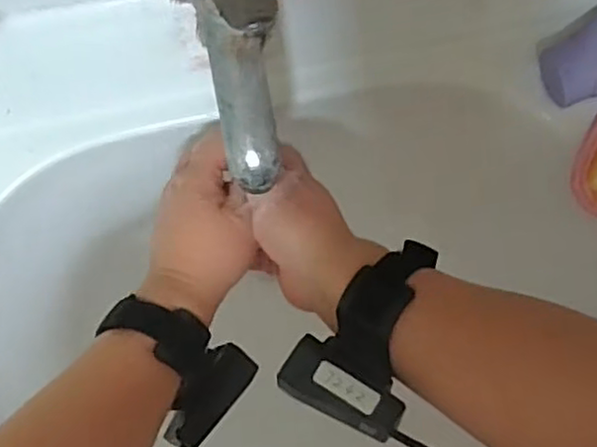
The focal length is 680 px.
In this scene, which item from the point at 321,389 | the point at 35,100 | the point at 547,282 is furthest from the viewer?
the point at 547,282

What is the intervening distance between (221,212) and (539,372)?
0.214 m

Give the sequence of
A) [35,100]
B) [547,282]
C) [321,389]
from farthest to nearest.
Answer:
1. [547,282]
2. [35,100]
3. [321,389]

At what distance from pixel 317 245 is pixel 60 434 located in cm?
17.2

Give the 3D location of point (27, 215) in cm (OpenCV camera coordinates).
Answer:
(-19.3, -0.5, 49.3)

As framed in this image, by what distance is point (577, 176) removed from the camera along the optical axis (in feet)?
1.565

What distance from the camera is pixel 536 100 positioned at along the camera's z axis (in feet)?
1.702

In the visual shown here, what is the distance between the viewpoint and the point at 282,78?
48.1cm

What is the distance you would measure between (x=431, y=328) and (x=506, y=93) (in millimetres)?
265

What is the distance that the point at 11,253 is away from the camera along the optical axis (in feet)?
1.618

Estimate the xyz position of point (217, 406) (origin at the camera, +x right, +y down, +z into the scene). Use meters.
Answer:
(-0.051, 0.118, 0.427)

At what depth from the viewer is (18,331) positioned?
50.2 centimetres

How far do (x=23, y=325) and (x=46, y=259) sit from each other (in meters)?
0.052

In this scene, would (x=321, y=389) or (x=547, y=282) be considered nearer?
(x=321, y=389)

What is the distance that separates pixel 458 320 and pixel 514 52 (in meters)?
0.267

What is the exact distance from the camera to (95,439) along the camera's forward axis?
337 millimetres

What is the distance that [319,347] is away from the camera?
0.375 m

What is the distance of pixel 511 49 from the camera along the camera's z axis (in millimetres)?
513

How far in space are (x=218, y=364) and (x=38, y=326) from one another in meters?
0.166

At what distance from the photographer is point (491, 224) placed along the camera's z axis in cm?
57.2

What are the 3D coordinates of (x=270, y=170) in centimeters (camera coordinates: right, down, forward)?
(-1.5, -2.9, 38.1)
